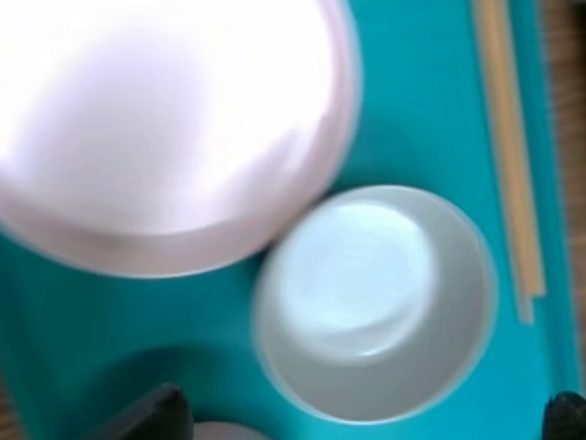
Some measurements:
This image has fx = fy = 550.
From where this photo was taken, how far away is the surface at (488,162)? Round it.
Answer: about 31 cm
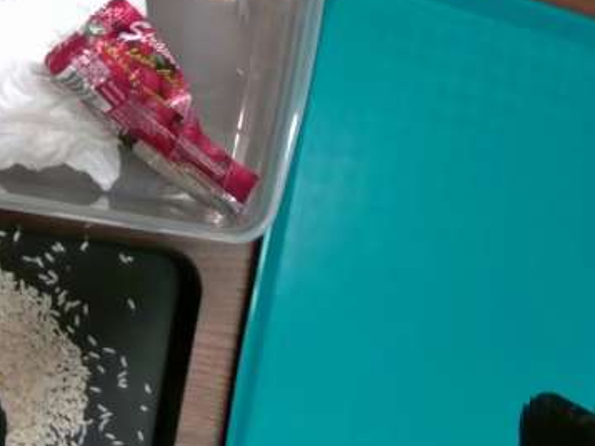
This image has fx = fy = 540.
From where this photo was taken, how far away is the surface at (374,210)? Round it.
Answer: about 38 cm
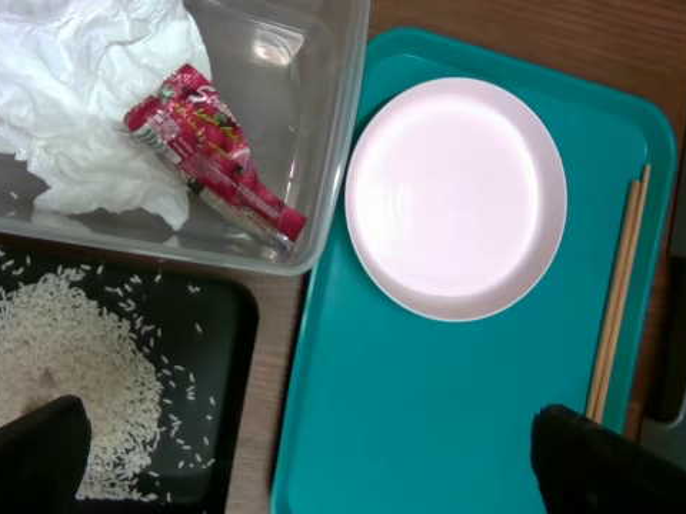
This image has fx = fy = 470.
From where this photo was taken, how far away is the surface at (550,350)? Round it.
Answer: about 42 cm
